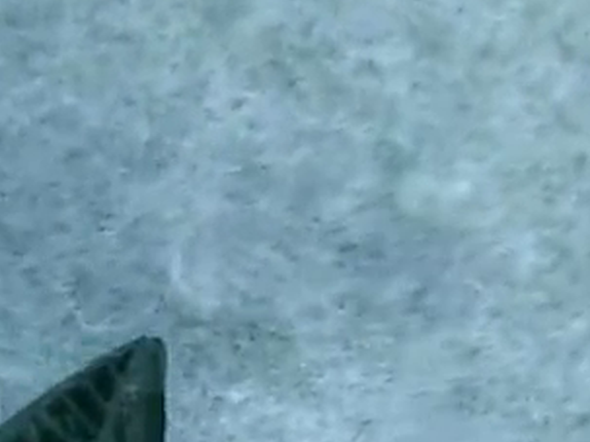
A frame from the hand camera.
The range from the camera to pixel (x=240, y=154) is 14.7 cm.
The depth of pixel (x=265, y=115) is 14.7 cm.
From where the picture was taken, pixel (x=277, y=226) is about 14.7 cm away.
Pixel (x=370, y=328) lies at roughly 14.9 cm from the camera.
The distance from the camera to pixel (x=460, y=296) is 14.9 cm.
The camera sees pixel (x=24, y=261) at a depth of 14.5 cm.
